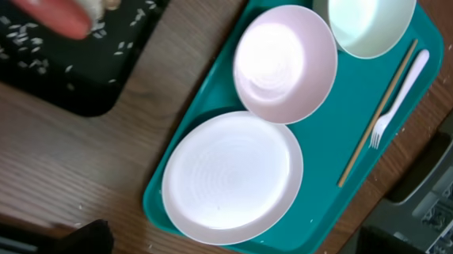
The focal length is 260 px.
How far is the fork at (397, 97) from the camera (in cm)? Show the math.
Physical span: about 15.9 cm
Edges: (370, 146), (425, 49)
Span in the image = sqrt((425 - 370)^2 + (146 - 49)^2) = 112 px
Distance from the camera = focal length * physical span / span in the image = 260 * 15.9 / 112 = 36.9 cm
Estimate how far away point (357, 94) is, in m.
0.367
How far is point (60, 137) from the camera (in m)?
0.262
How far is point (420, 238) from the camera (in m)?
0.397
